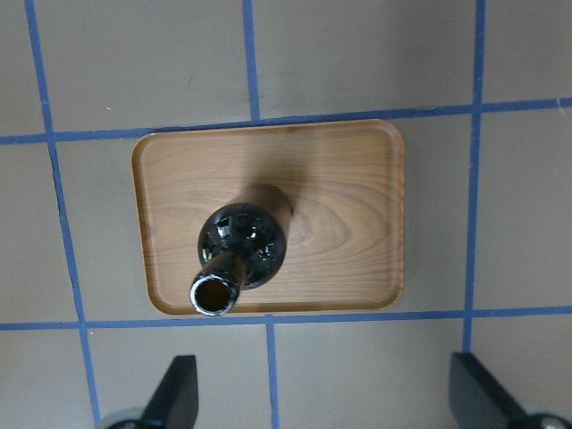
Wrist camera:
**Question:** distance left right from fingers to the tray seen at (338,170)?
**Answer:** Roughly 4.4 cm right for the tray.

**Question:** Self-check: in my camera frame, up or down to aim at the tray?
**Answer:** Up.

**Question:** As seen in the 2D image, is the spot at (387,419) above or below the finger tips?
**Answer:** The spot at (387,419) appears below the finger tips in the 2D image.

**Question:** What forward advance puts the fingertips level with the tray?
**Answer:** Roughly 32.2 cm.

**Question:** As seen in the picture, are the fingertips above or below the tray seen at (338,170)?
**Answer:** The fingertips appear below the tray seen at (338,170) in the picture.

